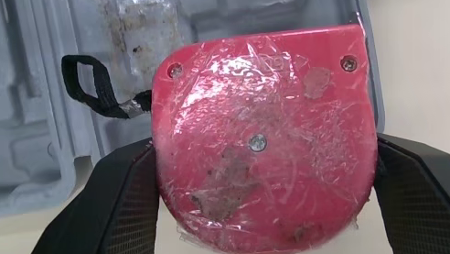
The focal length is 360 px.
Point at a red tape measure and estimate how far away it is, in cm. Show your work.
Position in the image: (263, 157)
Endpoints: (157, 156), (376, 133)
Span in the image = sqrt((376 - 157)**2 + (156 - 133)**2) = 220 px
Physical span ~ 5.5 cm
Distance from the camera = focal length * physical span / span in the image = 360 * 5.5 / 220 = 9.0 cm
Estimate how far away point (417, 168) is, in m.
0.076
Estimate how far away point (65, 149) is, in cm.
15.1
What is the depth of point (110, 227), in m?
0.063
